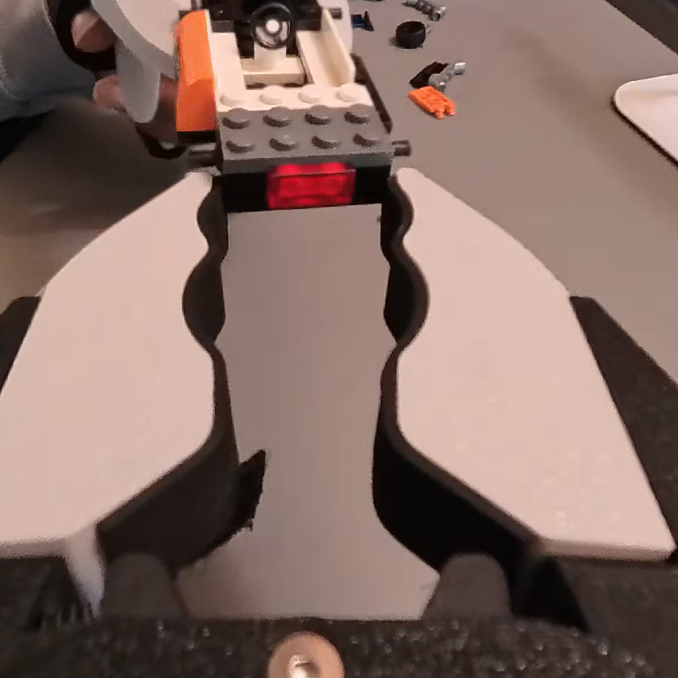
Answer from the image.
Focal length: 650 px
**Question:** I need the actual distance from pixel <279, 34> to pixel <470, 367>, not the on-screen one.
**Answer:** 0.101 m

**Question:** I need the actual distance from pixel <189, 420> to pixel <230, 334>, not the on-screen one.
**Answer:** 0.195 m

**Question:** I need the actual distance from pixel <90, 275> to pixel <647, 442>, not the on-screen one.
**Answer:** 0.077 m

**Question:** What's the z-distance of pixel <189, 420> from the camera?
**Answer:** 0.077 m

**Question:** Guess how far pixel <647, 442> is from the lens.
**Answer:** 0.077 m

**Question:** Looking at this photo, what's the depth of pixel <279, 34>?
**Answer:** 0.144 m

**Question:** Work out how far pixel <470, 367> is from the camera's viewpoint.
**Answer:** 0.085 m

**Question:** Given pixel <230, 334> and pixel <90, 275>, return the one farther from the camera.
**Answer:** Pixel <230, 334>

